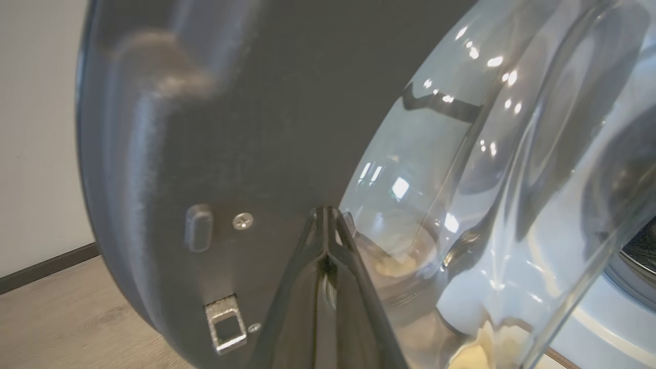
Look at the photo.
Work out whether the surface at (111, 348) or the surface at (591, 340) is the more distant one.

the surface at (111, 348)

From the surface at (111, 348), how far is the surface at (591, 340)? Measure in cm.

87.6 cm

